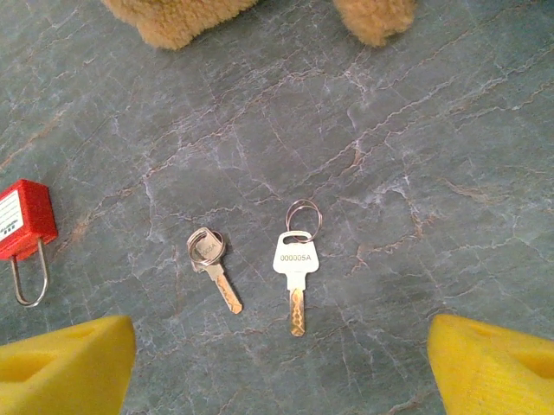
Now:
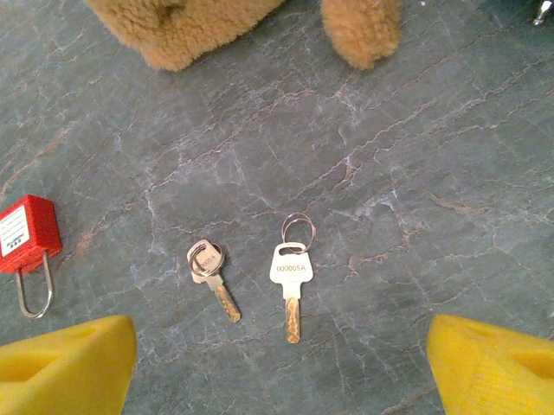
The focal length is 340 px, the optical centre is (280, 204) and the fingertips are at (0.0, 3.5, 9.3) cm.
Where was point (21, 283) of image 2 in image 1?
[16, 270]
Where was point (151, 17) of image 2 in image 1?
out of view
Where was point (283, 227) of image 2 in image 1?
[287, 215]
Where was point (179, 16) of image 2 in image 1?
out of view
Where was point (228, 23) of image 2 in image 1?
out of view
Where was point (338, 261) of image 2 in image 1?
[346, 251]
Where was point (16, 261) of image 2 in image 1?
[10, 248]
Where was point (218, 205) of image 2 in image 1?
[219, 191]
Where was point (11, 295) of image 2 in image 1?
[6, 282]
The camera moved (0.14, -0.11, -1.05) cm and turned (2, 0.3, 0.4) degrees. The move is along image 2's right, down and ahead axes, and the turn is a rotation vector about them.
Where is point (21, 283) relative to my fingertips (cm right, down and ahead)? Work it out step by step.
In image 1: (16, 270)
Lens distortion: small
Corrected for the turn = (16, 270) rotated by (-2, -0.3, -0.4) degrees = (12, 285)
Disparity in x = 12 − 21 = -9 px, too small to triangulate
Estimated depth ≈ 24.1 cm
Right of the camera ≈ -18.7 cm
Down from the camera ≈ 5.6 cm
Offset = (right, down, depth) − fingertips = (-18.7, 5.6, 24.1) − (0.0, 3.5, 9.3) = (-18.7, 2.1, 14.8) cm
Would closing now pinch that exact spot? no
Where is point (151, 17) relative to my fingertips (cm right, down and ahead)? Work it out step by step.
In image 1: out of view, so can't triangulate
Estimated depth ≈ 19.7 cm
Right of the camera ≈ -7.6 cm
Down from the camera ≈ -11.0 cm
Offset = (right, down, depth) − fingertips = (-7.6, -11.0, 19.7) − (0.0, 3.5, 9.3) = (-7.6, -14.5, 10.4) cm
Would closing now pinch that exact spot? no
